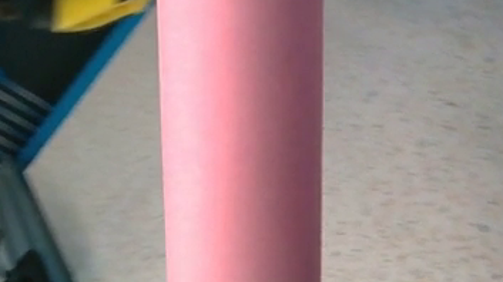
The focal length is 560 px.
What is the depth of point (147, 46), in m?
0.685
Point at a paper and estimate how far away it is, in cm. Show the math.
Pixel: (241, 104)
Opposite edges: (161, 118), (322, 118)
Apparent size = 322 − 161 = 161 px
Actual size ≈ 1.6 cm
Depth = focal length × actual size / apparent size = 560 × 1.6 / 161 = 5.6 cm
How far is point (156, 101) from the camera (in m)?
0.611
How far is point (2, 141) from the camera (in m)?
0.777
